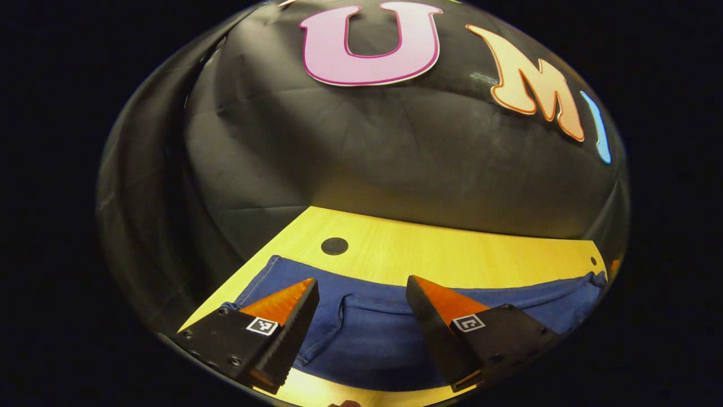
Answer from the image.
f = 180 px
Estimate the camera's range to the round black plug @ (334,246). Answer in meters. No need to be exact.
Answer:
0.36 meters
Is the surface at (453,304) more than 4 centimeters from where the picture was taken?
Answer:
yes
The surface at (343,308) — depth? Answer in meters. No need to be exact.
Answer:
0.22 meters
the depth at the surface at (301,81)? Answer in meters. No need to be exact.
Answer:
0.33 meters
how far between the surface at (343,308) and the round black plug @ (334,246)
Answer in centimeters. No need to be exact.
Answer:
16 centimeters
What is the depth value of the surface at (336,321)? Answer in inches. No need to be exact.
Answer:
8 inches
